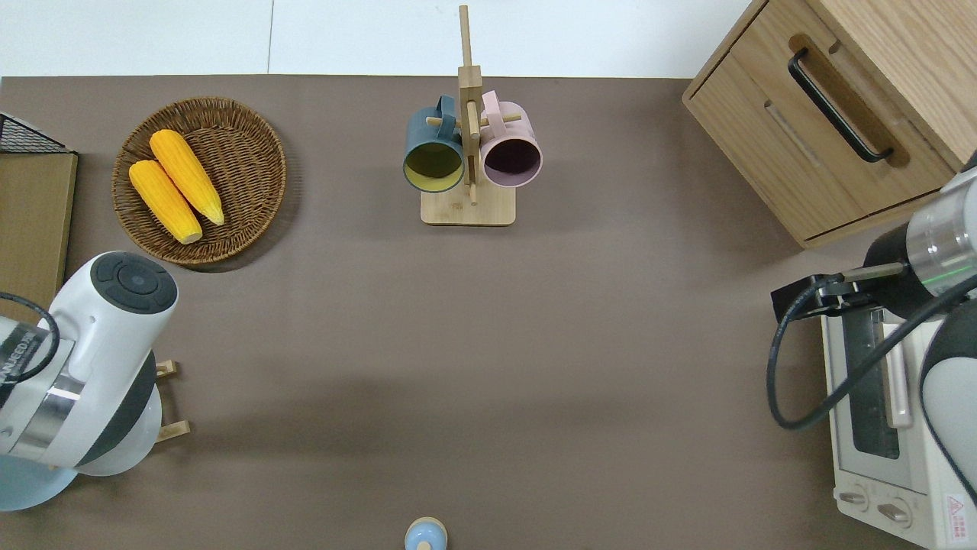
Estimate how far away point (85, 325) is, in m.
0.440
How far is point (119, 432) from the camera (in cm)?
44.3
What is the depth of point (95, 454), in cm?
43.5
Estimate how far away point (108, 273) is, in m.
0.450
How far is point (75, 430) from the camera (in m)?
0.416
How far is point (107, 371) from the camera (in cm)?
43.4
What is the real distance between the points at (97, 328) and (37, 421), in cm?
7.8
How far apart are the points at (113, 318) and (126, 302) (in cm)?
1.6
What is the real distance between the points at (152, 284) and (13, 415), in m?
0.135
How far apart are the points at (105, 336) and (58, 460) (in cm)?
10.2
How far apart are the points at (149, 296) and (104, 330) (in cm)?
4.3
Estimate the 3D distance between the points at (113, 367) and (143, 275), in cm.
8.3
